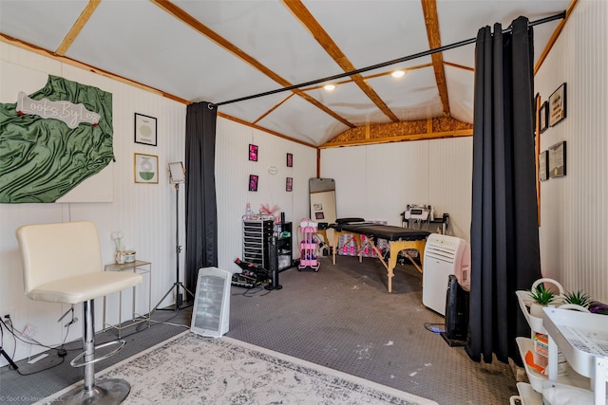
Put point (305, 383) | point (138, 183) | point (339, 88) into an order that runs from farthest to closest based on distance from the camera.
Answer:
point (339, 88), point (138, 183), point (305, 383)

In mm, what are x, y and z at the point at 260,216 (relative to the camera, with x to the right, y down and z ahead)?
(-708, 233, 4730)

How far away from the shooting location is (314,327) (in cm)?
286

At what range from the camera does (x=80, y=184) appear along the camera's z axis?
2.65m

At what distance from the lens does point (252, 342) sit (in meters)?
2.55

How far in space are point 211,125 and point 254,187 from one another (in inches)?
58.4

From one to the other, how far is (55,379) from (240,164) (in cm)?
329

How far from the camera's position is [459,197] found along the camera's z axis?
5.29m

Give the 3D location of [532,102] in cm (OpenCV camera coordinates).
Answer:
(161, -70, 203)

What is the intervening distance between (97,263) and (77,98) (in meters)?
1.59

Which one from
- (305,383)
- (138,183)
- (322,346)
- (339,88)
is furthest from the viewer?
(339,88)

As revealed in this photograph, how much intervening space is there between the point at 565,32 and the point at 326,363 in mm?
3001

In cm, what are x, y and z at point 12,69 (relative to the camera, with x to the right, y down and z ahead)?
(-228, -104, 226)

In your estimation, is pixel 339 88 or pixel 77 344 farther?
pixel 339 88

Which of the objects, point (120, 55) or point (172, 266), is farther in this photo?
point (172, 266)

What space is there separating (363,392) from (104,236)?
2.70m

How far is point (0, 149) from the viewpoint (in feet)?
7.25

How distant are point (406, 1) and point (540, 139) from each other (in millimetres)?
1854

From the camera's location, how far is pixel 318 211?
21.1 feet

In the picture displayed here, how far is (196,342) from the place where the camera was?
8.40 ft

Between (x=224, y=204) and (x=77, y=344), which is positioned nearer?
(x=77, y=344)

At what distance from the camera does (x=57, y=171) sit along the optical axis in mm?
2506

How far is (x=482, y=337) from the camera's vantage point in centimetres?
222
